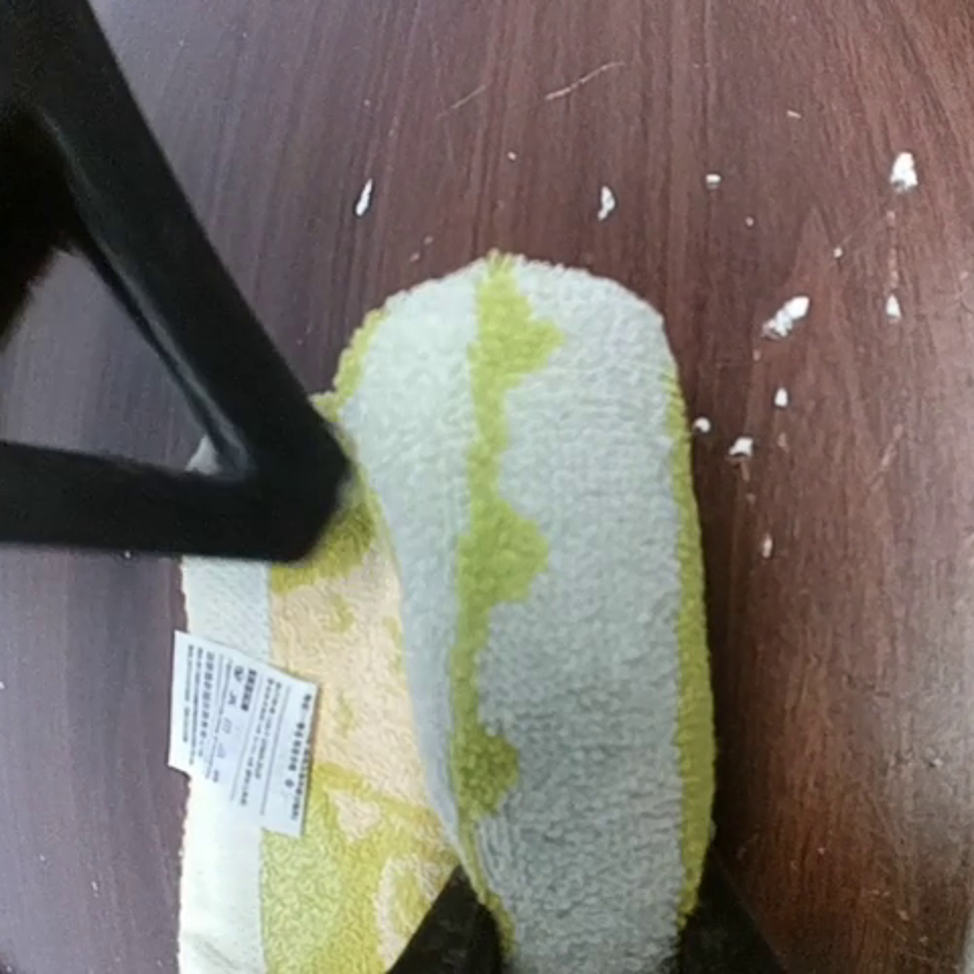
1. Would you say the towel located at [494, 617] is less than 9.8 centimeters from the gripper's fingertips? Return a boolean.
True
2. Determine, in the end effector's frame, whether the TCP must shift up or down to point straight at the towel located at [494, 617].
Up
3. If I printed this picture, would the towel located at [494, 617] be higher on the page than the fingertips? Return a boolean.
True
